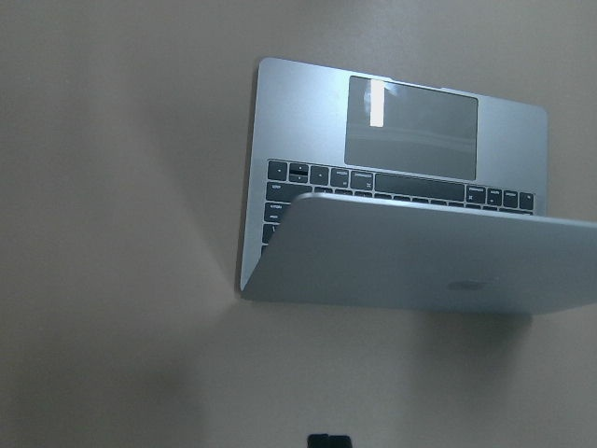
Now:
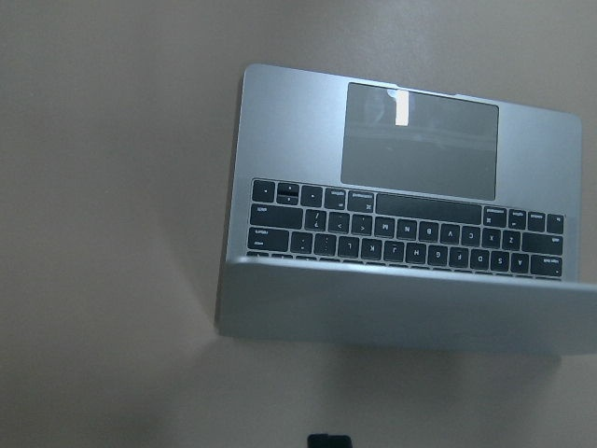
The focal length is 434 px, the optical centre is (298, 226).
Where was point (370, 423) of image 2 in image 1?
[372, 375]
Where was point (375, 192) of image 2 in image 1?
[374, 172]
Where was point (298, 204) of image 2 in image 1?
[308, 182]
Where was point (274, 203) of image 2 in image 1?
[287, 181]
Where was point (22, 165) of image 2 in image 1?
[59, 145]
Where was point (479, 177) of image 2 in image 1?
[462, 160]
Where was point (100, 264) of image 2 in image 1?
[132, 235]
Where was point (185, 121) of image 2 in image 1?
[206, 108]
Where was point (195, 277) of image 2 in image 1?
[217, 247]
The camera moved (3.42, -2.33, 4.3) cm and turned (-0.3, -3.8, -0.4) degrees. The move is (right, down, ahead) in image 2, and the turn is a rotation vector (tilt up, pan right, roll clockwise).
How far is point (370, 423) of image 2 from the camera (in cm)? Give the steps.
Same point in image 1: (372, 375)
Lens distortion: small
Corrected for the turn = (372, 375) rotated by (0.3, 3.8, 0.4) degrees = (401, 375)
Shift in y = 375 - 423 = -48 px
Pixels from centre = 375 - 226 = 149 px
Depth = (focal length * move down - pixels from centre * move ahead) / shift = (434 * (-2.33) - 149 * 4.3) / (-48) = (-1011.22 - 640.7) / (-48) = -1651.92 / (-48) = 34.4 cm
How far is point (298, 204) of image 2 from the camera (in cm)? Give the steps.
Same point in image 1: (308, 182)
Lens distortion: small
Corrected for the turn = (308, 182) rotated by (0.3, 3.8, 0.4) degrees = (337, 180)
Shift in x = 337 - 298 = 39 px
Pixels from centre = 337 - 298 = 39 px
Depth = (focal length * move right - pixels from centre * move ahead) / shift = (434 * 3.42 - 39 * 4.3) / 39 = (1484.28 - 167.7) / 39 = 1316.58 / 39 = 33.8 cm
